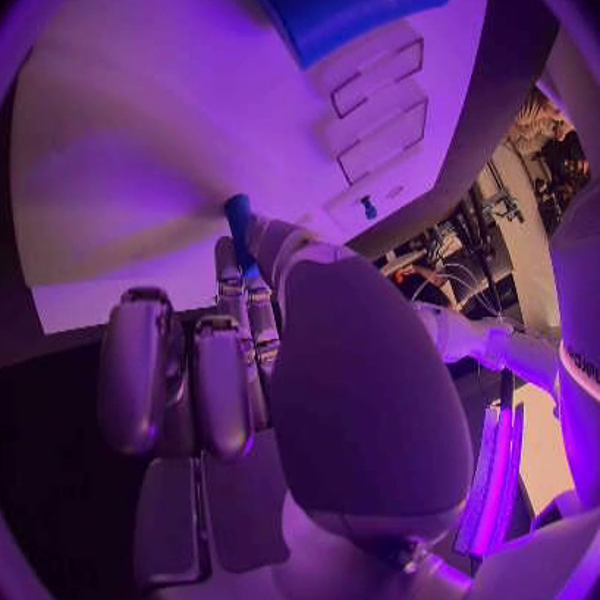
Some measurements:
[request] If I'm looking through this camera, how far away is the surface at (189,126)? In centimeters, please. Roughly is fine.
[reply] Estimated at 7 cm.
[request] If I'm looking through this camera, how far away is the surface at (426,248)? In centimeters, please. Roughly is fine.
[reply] Estimated at 132 cm.
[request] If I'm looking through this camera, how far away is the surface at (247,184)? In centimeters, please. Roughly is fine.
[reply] Estimated at 12 cm.
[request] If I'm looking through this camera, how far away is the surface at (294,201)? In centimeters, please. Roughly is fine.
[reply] Estimated at 17 cm.
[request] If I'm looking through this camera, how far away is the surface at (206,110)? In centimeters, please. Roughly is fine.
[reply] Estimated at 7 cm.
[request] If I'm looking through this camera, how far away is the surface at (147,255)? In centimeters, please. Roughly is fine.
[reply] Estimated at 13 cm.
